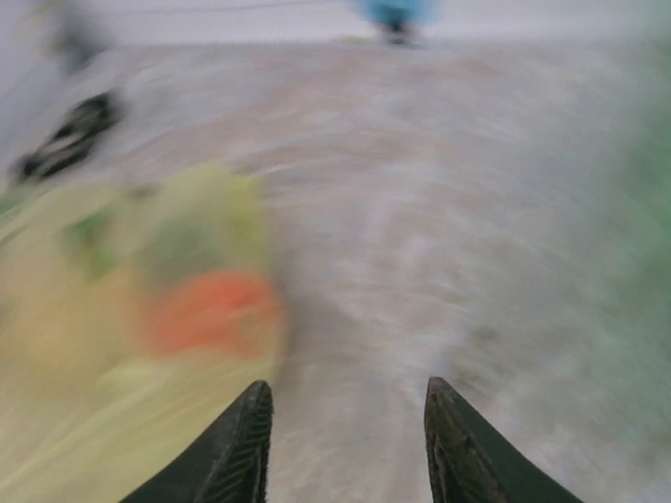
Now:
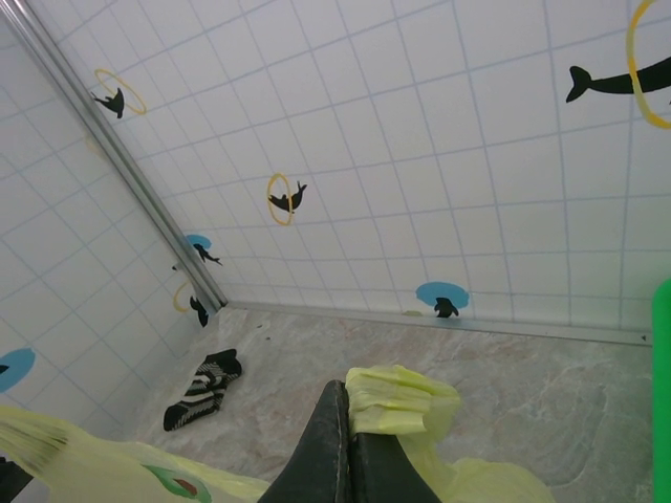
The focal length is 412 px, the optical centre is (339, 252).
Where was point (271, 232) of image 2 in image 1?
out of view
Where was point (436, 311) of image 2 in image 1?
[386, 35]
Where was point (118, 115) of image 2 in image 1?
out of view
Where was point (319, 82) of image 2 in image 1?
out of view
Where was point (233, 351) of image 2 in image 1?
[109, 96]
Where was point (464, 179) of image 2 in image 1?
out of view
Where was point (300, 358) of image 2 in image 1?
[198, 96]
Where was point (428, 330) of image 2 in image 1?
[373, 55]
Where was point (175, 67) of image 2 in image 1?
out of view
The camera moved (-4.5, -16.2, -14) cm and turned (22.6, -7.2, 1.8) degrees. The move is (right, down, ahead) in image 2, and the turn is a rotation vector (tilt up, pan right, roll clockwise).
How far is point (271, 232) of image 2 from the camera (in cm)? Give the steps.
In image 1: out of view, so can't triangulate
Depth ≈ 77.6 cm
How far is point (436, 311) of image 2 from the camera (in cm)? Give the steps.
In image 1: (386, 35)
Lens distortion: small
Without the rotation = (386, 35) rotated by (-22.6, 7.2, -1.8) degrees = (428, 211)
Shift in y = 211 - 311 = -100 px
Pixels from centre = 211 - 252 = -41 px
Depth = (focal length × move down - pixels from centre × move ahead) / shift = (412 × (-16.2) - (-41) × (-14)) / (-100) = (-6674.4 - 574) / (-100) = -7248.4 / (-100) = 72.5 cm
